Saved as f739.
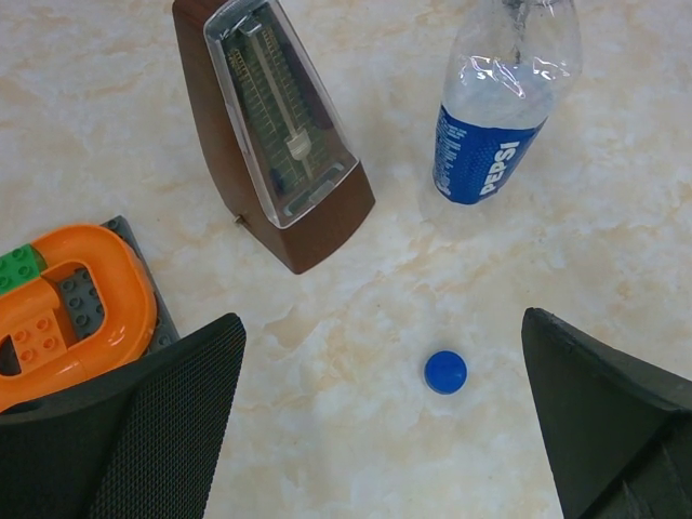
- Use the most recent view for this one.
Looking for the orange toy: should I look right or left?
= left
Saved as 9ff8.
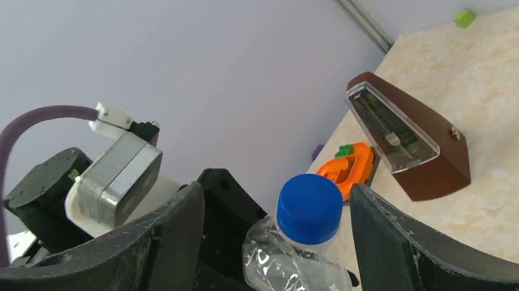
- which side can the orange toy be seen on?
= right
